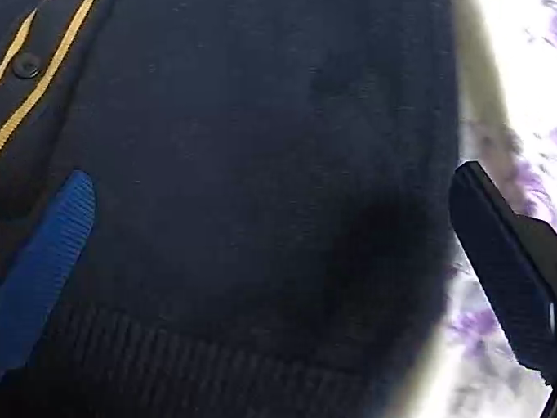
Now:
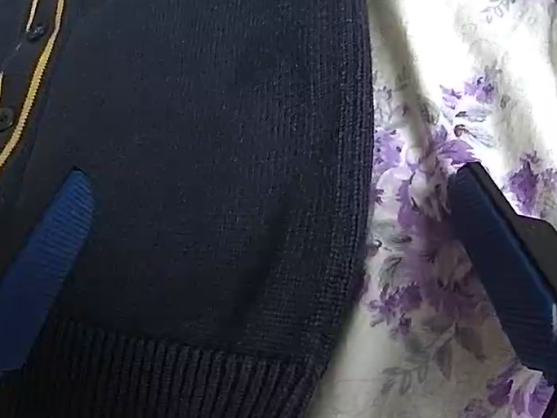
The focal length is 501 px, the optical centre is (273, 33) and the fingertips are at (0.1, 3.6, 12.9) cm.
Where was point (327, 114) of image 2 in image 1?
[419, 138]
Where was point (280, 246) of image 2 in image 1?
[354, 259]
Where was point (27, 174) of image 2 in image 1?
[64, 134]
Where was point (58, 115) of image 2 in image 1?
[100, 78]
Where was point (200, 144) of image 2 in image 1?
[275, 142]
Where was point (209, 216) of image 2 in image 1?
[273, 217]
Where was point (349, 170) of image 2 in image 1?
[438, 194]
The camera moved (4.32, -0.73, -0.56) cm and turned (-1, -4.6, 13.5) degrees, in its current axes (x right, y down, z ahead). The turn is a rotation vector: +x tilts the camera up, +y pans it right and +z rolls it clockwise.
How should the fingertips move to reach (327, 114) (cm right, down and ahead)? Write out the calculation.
Same point in image 1: (419, 138)
Lens distortion: small
With the camera's turn undone = (419, 138) rotated by (1, 4.6, -13.5) degrees = (483, 89)
Parallax in x = 483 - 327 = 156 px
Pixels from centre = 483 - 273 = 210 px
Depth = (focal length * move right - pixels from centre * move ahead) / parallax = (501 * 4.32 - 210 * (-0.56)) / 156 = (2164.32 - (-117.6)) / 156 = 2281.92 / 156 = 14.6 cm
Right of the camera = (x - centre x) * depth / focal length = (327 - 273) * 14.6 / 501 = 1.6 cm
Down from the camera = (y - centre y) * depth / focal length = (114 - 33) * 14.6 / 501 = 2.4 cm
Offset = (right, down, depth) - fingertips = (1.6, 2.4, 14.6) - (0.1, 3.6, 12.9) = (1.5, -1.2, 1.7) cm
Between the fingers? no
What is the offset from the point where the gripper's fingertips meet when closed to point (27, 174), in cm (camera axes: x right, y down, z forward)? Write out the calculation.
Same point in image 1: (64, 134)
Lens distortion: too large to triangulate
Depth by eye ~ 16.4 cm
Right of the camera ~ -9.1 cm
Down from the camera ~ 5.2 cm
Offset = (right, down, depth) - fingertips = (-9.1, 5.2, 16.4) - (0.1, 3.6, 12.9) = (-9.2, 1.6, 3.5) cm
Between the fingers? no
